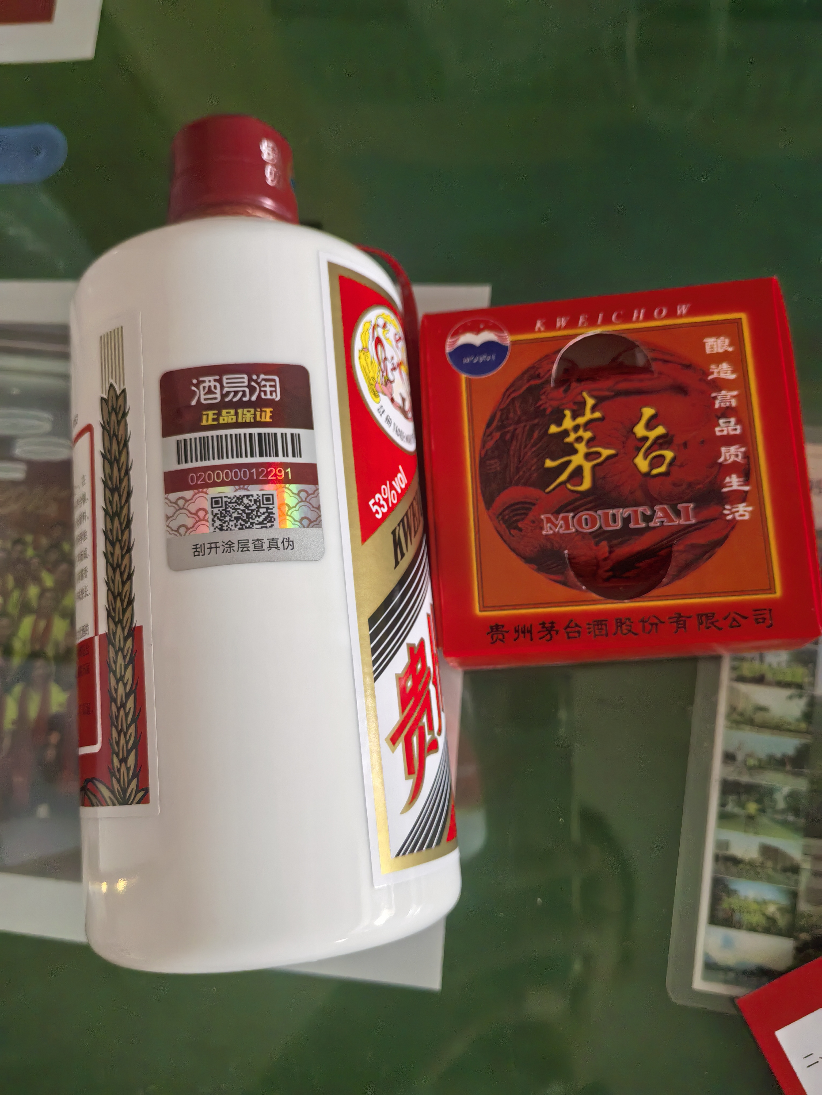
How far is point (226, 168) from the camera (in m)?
0.202
